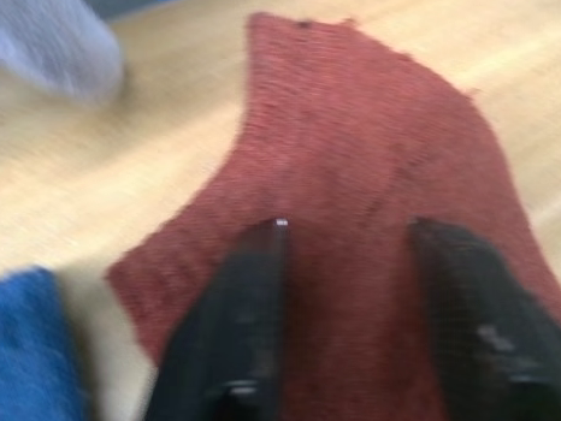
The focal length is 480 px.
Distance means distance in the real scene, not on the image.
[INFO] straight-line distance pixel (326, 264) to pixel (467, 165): 4.6cm
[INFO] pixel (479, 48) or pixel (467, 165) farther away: pixel (479, 48)
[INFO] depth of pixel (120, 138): 12.6cm
